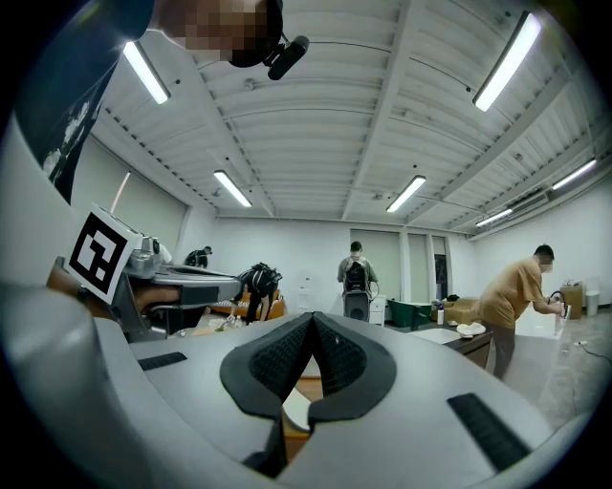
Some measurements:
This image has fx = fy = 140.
**Distance of the point at (294, 274) from the lens, in m?**
Relative to the camera, the point at (294, 274) sits at a depth of 3.53 m.

**Verify: the point at (440, 192) has smaller depth from the camera than the point at (404, 275). Write 1 for yes and 0 for no.**
1

**distance camera the point at (374, 223)
Report lengths in m.**
From where the picture was taken, the point at (374, 223) is about 3.67 m away.

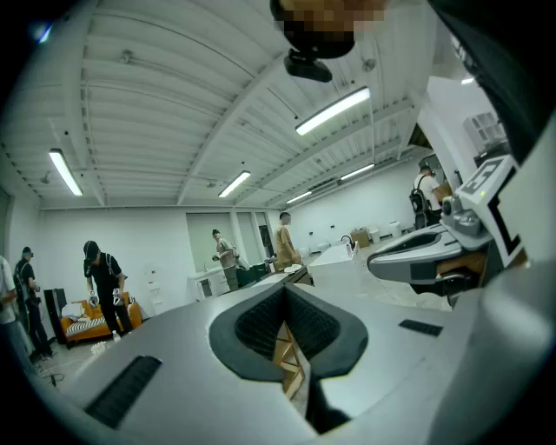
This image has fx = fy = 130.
**Distance of the point at (234, 201) from the lens, in m?**
Relative to the camera, the point at (234, 201) sits at a depth of 4.37 m.

**Verify: the point at (221, 215) has smaller depth from the camera than the point at (283, 102). Write 1 for yes and 0 for no.**
0

**distance camera the point at (200, 202)
Report lengths in m.**
From where the picture was taken, the point at (200, 202) is about 3.45 m away.

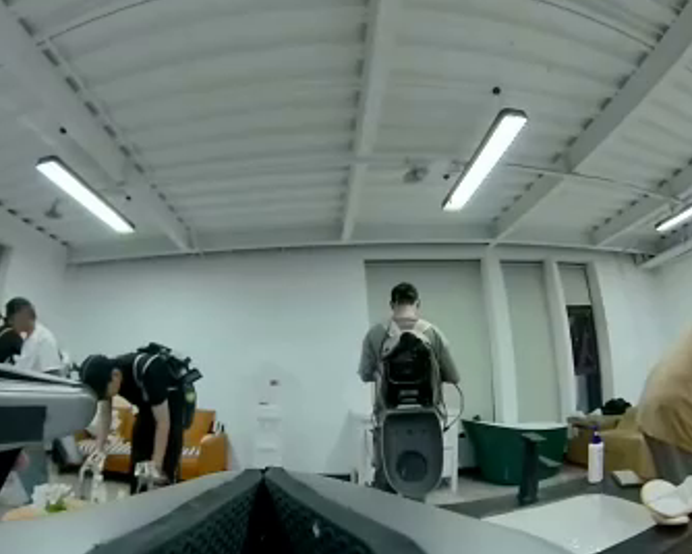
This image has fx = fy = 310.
**Distance of the point at (301, 335) from the lens, in m?**
Relative to the camera, the point at (301, 335) sits at a depth of 3.37 m.

**distance camera the point at (63, 474)
Report lengths in m.**
From where the picture was taken, the point at (63, 474) is about 1.95 m away.

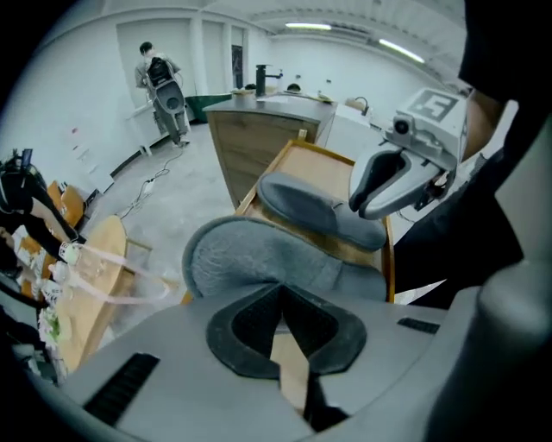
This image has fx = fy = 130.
**Distance of the point at (192, 142) from the lens, in m?**
Relative to the camera, the point at (192, 142) sits at a depth of 1.72 m.

**distance camera the point at (240, 133)
Report lengths in m.**
From where the picture was taken, the point at (240, 133) is about 0.45 m away.

